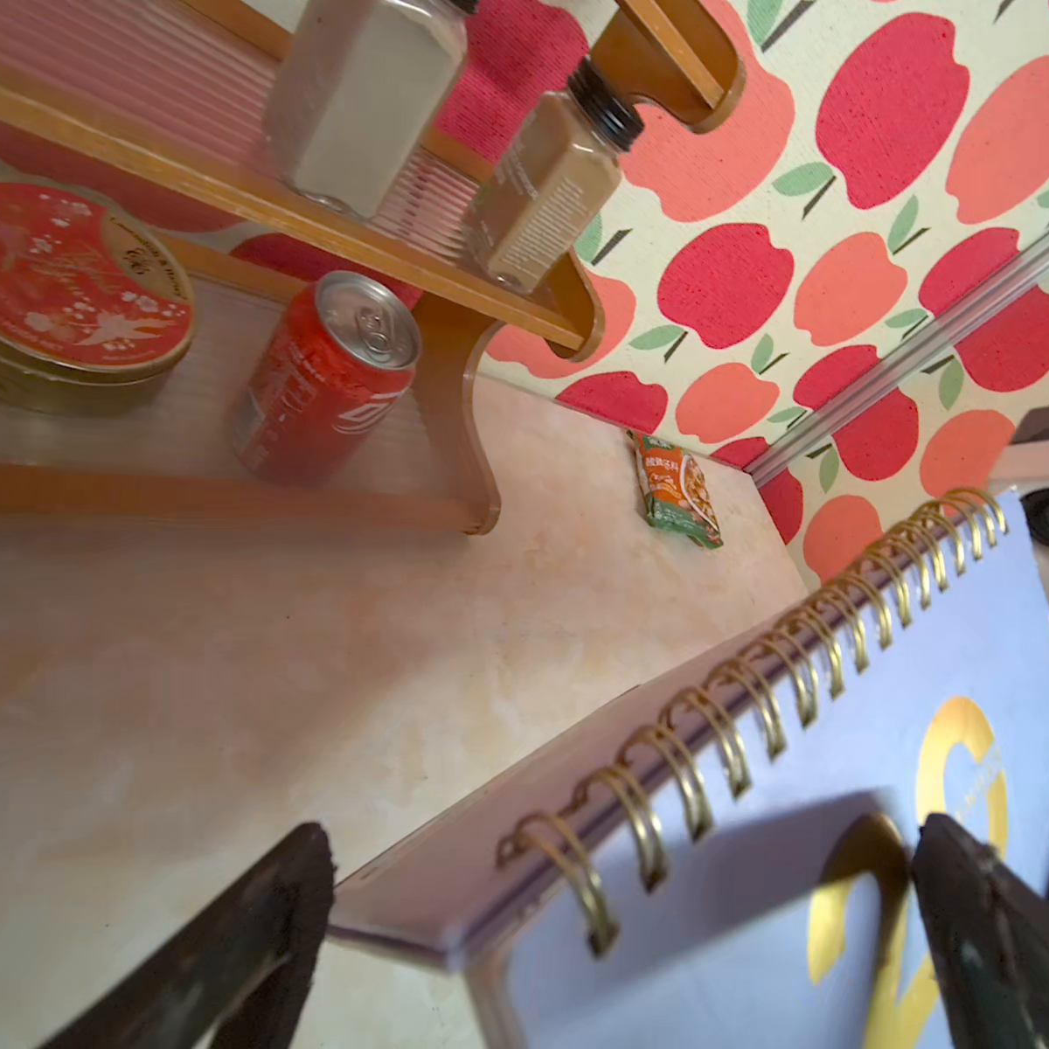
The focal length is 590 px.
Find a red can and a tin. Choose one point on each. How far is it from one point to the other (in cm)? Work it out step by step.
Red can: at (336, 373), depth ~ 27.4 cm
Tin: at (56, 296), depth ~ 26.0 cm
Difference across the image ~ 12.2 cm
Depth difference = 27.4 - 26.0 = 1.4 cm
Distance = sqrt(difference across the image**2 + depth difference**2) = sqrt(12.2**2 + 1.4**2) = 12.3 cm
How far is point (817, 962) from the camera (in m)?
0.080
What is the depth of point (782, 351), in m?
0.780
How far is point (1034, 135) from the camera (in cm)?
62.5
